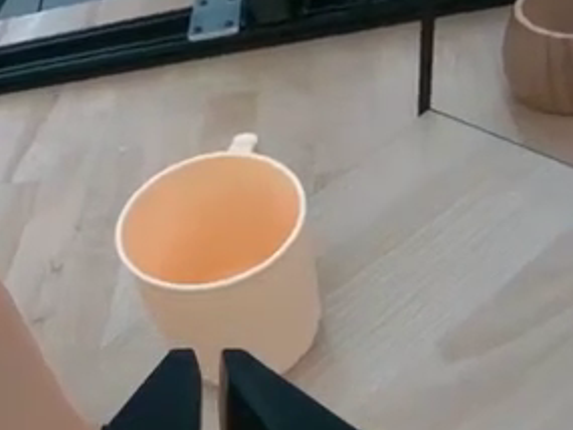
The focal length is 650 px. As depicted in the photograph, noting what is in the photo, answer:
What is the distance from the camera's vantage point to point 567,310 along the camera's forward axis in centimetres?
33.9

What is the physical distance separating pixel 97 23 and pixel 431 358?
1.890 ft

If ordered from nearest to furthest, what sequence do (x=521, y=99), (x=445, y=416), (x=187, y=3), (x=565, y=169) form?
1. (x=445, y=416)
2. (x=565, y=169)
3. (x=521, y=99)
4. (x=187, y=3)

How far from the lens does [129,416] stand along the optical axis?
0.244ft

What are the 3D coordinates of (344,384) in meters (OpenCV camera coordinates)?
(0.027, 0.082, 0.321)

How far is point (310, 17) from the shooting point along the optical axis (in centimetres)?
64.3

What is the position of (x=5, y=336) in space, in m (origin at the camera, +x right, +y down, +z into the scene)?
(-0.103, 0.044, 0.223)

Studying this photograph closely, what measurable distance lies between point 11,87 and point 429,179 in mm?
471

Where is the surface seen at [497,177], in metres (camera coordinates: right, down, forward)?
(0.118, -0.020, 0.410)

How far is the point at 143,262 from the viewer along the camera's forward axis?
30.0 centimetres

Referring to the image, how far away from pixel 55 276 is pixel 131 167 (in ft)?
0.409

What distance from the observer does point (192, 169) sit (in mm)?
318

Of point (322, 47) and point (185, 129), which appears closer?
point (185, 129)

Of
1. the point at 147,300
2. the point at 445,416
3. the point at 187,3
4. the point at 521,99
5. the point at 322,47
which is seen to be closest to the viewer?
the point at 147,300

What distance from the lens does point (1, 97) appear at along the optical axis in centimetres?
66.9

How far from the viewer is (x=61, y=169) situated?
558mm

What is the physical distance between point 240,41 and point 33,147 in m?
0.224

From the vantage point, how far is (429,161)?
0.429m

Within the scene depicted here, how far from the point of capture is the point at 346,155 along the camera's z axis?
1.687 ft

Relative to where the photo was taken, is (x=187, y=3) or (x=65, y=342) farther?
(x=187, y=3)

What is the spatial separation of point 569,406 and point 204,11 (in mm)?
513

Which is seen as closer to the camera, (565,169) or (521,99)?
(565,169)

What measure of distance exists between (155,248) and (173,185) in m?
0.032
